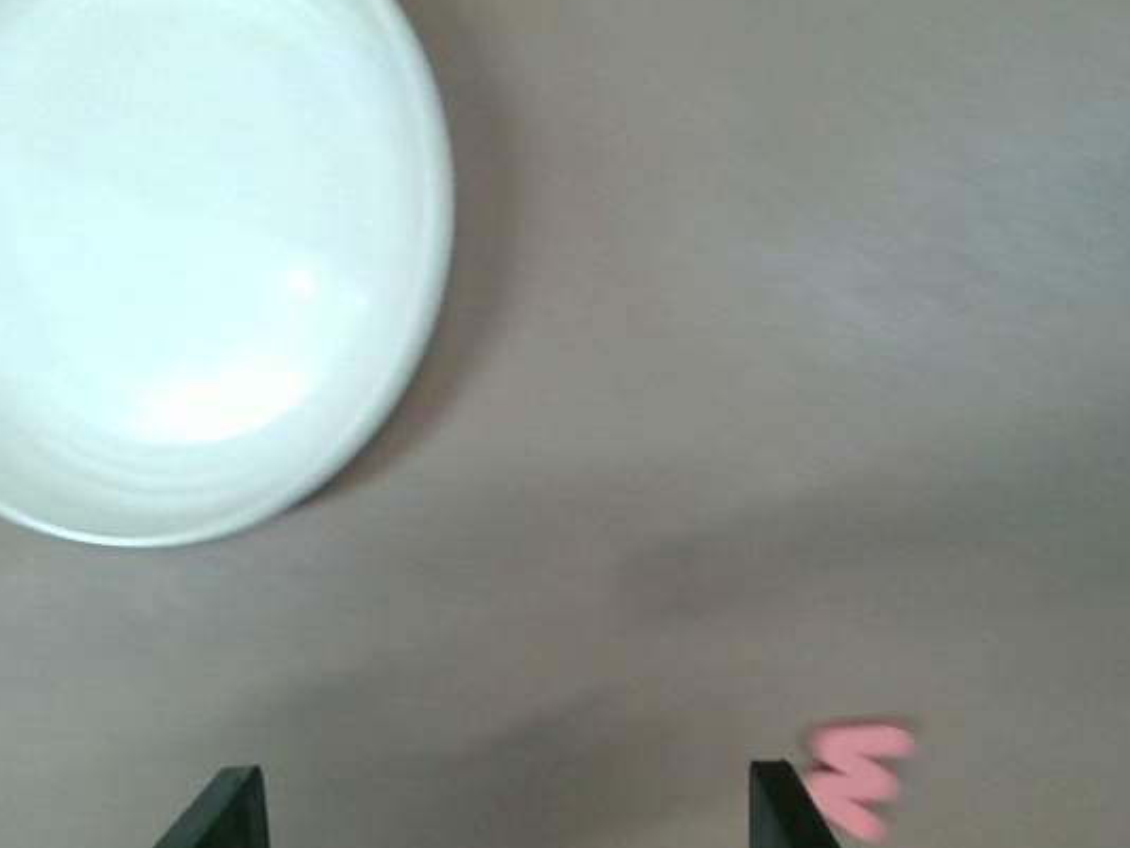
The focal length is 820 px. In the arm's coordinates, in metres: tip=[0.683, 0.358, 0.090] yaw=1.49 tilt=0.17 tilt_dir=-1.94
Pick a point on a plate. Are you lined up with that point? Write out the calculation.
Plate: at (166, 178)
Spot straight below the gripper: (573, 647)
Gap right in the image: about -0.126 m
Gap up in the image: about 0.149 m
Image right, in the arm's axes = (cos(yaw), sin(yaw)) = (cos(1.49), sin(1.49)) = (0.081, 0.997)
Image up, in the arm's axes = (-sin(yaw), cos(yaw)) = (-0.997, 0.081)
Move = gap right * image right + gap up * image up = -0.126 * (0.081, 0.997) + 0.149 * (-0.997, 0.081) = (-0.159, -0.114) m
Goal = tip + move = (0.683, 0.358) + (-0.159, -0.114) = (0.524, 0.244) m
Length of the move = sqrt((-0.159)^2 + (-0.114)^2) = 0.196 m
Lined up (within 0.02 m)? 0.196 >= 0.02, so no
